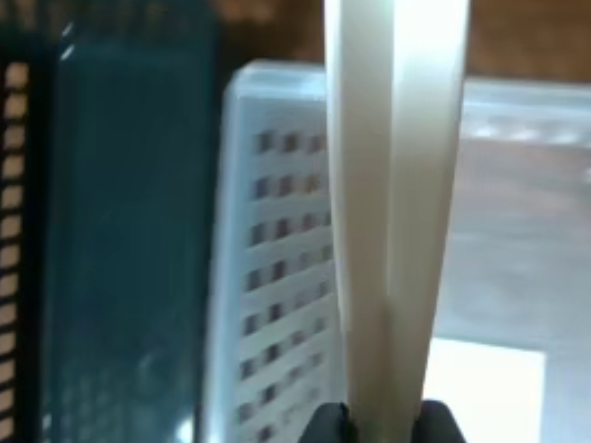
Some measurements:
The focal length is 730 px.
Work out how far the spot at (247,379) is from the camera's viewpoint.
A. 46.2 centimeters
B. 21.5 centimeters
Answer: B
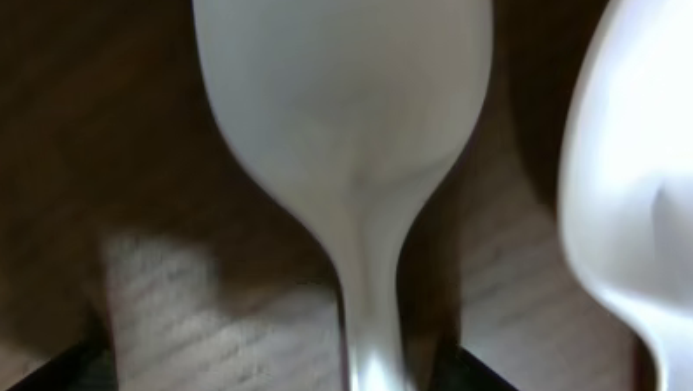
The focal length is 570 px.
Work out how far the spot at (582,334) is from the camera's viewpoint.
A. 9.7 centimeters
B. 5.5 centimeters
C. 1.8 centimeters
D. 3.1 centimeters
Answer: A
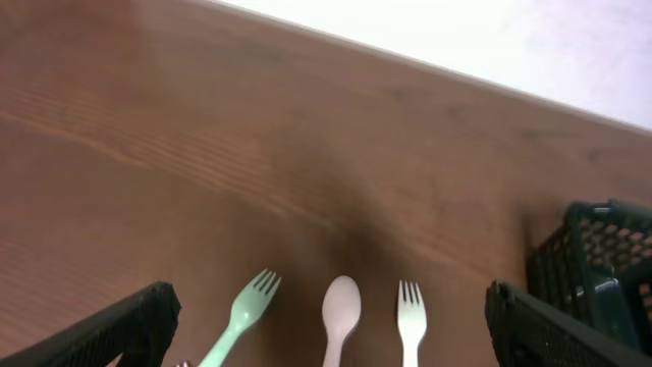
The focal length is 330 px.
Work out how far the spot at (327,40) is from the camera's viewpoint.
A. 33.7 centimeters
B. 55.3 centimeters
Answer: B
